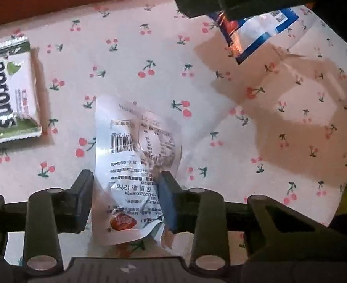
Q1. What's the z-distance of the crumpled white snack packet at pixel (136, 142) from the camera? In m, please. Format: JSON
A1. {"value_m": 0.164}

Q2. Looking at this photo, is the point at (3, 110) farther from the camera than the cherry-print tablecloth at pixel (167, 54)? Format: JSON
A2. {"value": false}

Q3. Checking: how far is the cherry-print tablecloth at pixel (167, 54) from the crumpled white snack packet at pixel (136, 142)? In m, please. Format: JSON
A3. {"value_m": 0.101}

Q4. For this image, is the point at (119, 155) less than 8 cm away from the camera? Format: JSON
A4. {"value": false}

